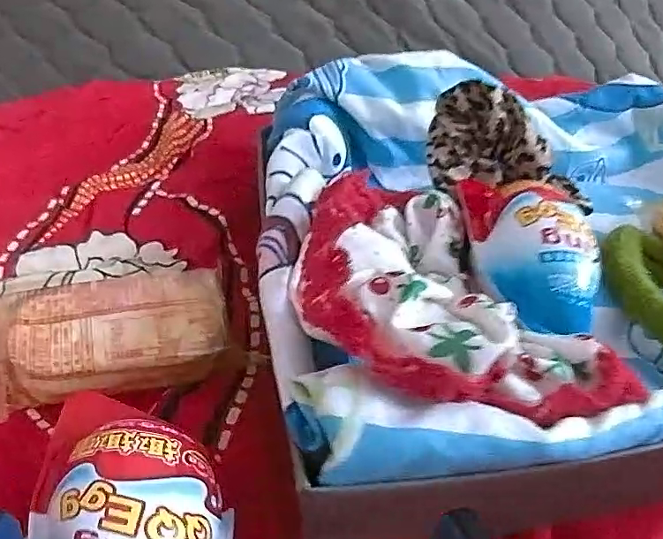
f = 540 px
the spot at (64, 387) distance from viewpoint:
159mm
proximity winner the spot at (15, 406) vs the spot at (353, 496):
the spot at (353, 496)
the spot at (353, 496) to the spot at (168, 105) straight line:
351mm
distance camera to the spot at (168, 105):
392mm
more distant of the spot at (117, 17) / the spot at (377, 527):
the spot at (117, 17)
